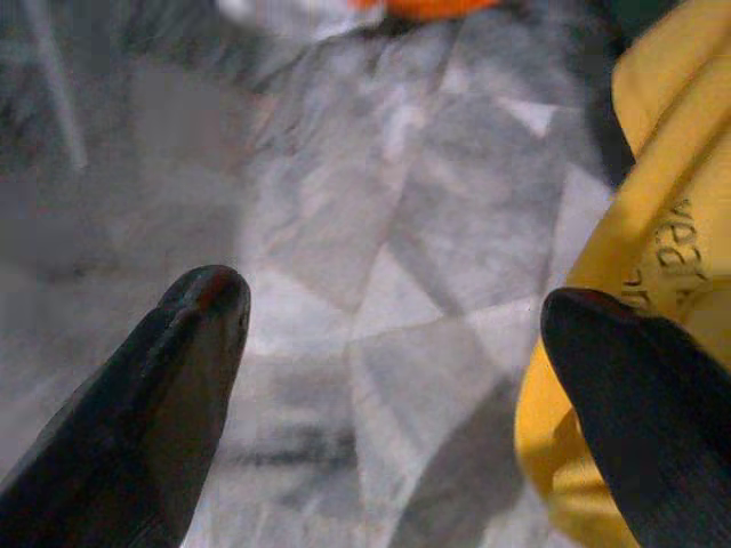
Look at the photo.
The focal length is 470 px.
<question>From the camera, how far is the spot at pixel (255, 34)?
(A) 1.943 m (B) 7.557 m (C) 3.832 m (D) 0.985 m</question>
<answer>(D)</answer>
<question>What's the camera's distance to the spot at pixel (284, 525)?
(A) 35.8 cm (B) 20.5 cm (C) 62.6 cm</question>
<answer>(C)</answer>
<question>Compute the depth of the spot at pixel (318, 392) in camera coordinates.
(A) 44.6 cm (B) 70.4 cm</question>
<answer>(B)</answer>
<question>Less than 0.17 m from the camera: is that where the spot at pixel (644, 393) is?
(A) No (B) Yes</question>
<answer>(B)</answer>
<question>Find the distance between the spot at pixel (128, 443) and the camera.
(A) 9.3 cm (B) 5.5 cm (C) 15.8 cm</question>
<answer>(B)</answer>
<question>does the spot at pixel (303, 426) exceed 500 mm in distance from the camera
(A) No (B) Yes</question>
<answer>(B)</answer>
